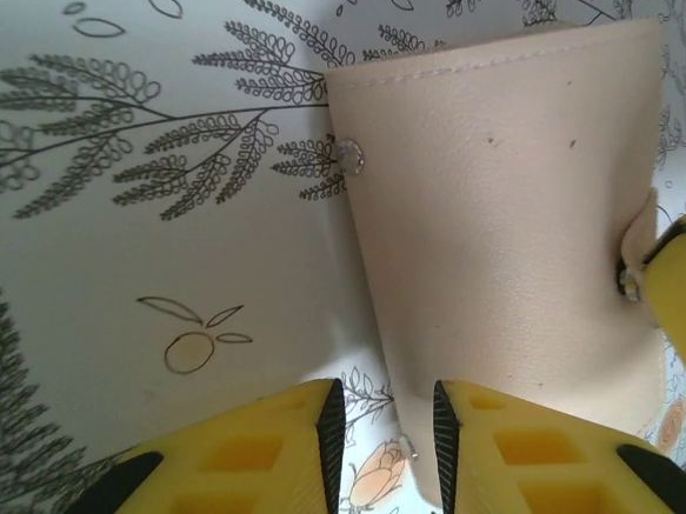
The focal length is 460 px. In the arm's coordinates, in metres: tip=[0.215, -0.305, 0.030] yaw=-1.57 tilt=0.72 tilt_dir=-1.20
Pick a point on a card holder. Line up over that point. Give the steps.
Card holder: at (506, 208)
Where the gripper would land: (345, 371)
Gap right in the picture ≈ 0.014 m
Gap up in the picture ≈ 0.040 m
Picture right, in the arm's axes = (cos(yaw), sin(yaw)) = (cos(-1.57), sin(-1.57)) = (0.001, -1.000)
Picture up, in the arm's axes = (-sin(yaw), cos(yaw)) = (1.000, 0.001)
Move = gap right × picture right + gap up × picture up = 0.014 × (0.001, -1.000) + 0.040 × (1.000, 0.001) = (0.040, -0.014) m
Target = tip + move = (0.215, -0.305) + (0.040, -0.014) = (0.255, -0.319) m
Length of the move = √(0.040² + (-0.014)²) = 0.042 m
Already lined up (within 0.02 m)? 0.042 ≥ 0.02, so no
